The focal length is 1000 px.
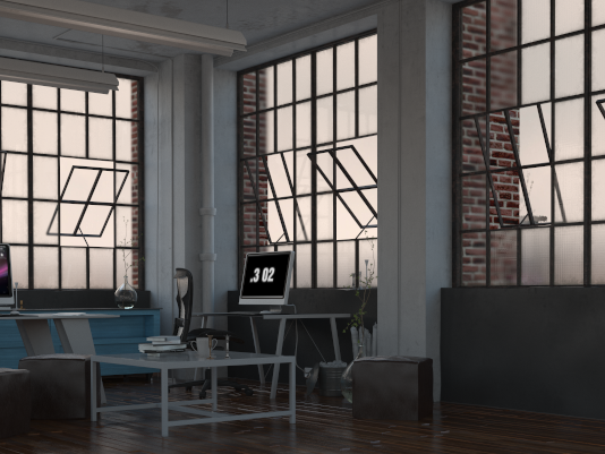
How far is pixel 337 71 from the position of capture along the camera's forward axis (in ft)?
30.7

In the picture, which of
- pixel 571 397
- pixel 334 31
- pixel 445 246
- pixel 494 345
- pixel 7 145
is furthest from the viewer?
pixel 7 145

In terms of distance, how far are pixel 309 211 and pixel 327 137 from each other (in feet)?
2.35

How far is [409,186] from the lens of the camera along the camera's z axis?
8.06m

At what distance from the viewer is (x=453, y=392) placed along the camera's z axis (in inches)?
306

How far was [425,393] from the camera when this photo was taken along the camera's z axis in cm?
681

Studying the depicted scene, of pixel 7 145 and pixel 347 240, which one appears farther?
pixel 7 145

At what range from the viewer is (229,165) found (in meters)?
10.5

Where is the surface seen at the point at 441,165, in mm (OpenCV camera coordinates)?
(1102, -481, 8036)

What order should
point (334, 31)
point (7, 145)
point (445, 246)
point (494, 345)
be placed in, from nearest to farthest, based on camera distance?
point (494, 345) → point (445, 246) → point (334, 31) → point (7, 145)

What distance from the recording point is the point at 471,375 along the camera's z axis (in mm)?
7635

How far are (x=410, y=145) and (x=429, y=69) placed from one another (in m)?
0.60

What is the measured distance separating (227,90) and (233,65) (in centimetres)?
31

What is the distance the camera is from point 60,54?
9.96m

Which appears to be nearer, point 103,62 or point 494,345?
point 494,345

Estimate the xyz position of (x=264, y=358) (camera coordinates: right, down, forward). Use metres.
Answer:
(-0.24, 0.84, 6.41)

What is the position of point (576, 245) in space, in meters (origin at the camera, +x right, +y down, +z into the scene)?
(1.95, 0.13, 7.15)

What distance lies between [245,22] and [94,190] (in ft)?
8.20

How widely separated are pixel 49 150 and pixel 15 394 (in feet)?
15.0

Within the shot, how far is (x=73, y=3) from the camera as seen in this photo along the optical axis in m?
6.38

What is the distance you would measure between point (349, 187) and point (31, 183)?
3225 millimetres

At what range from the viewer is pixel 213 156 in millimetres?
10203

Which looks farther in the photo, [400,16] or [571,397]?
[400,16]
